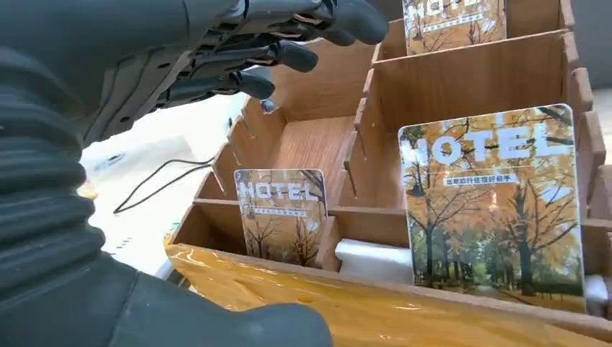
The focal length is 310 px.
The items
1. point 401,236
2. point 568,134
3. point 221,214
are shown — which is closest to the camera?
point 568,134

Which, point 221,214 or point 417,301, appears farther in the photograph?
point 221,214

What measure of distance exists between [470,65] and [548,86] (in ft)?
0.124

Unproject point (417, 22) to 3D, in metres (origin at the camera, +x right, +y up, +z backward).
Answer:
(0.063, 0.087, -0.176)

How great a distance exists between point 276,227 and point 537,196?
3.95 inches

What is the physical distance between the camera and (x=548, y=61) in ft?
0.479

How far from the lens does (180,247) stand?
16.2 cm

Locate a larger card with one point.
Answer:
(499, 203)

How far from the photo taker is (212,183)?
191mm

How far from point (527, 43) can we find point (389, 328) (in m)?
0.142

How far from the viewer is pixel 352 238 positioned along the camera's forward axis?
137 mm

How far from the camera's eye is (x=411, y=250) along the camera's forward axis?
11.5 cm

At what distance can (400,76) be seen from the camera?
0.178 m

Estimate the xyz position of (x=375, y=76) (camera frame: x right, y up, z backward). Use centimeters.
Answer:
(4.1, 5.8, -18.3)

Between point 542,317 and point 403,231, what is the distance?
4.9cm

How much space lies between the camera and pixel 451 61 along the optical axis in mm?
162

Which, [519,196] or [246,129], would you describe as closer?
[519,196]

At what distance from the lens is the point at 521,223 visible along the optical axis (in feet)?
0.317

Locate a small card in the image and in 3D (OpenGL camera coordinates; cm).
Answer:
[283, 212], at (-1.0, -1.7, -14.3)
